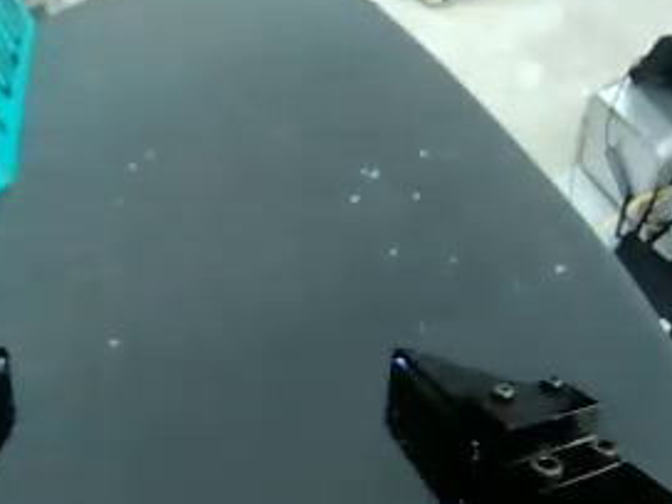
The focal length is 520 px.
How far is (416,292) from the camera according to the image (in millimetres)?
294

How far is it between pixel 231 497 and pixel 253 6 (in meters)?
0.490

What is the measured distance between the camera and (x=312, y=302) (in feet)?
0.984

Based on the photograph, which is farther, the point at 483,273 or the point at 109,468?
the point at 483,273

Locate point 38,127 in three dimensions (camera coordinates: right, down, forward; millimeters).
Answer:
(-302, -125, 463)

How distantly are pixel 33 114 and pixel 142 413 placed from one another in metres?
0.383

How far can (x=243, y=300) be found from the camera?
1.010 feet

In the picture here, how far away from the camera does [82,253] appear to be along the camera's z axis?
0.350 meters

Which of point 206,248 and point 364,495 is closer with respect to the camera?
point 364,495

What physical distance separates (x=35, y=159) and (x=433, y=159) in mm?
359

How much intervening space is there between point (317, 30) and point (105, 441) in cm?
39.8

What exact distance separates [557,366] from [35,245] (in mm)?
372

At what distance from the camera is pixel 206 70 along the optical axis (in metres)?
0.462

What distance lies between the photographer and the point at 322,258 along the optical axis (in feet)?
1.040

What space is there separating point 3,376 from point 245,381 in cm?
19.3

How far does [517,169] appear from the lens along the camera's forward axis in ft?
1.092

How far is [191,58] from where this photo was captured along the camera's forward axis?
48.2cm

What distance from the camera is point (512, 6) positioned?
5.487 feet

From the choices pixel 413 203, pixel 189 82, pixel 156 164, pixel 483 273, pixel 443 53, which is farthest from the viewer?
pixel 443 53

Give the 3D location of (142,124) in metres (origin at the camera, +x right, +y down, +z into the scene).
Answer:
(-0.169, -0.112, 0.429)

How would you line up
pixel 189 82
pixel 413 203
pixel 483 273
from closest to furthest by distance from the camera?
1. pixel 483 273
2. pixel 413 203
3. pixel 189 82

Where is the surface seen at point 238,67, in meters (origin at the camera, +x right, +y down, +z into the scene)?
(-0.086, -0.170, 0.456)

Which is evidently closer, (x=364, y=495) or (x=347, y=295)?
(x=364, y=495)
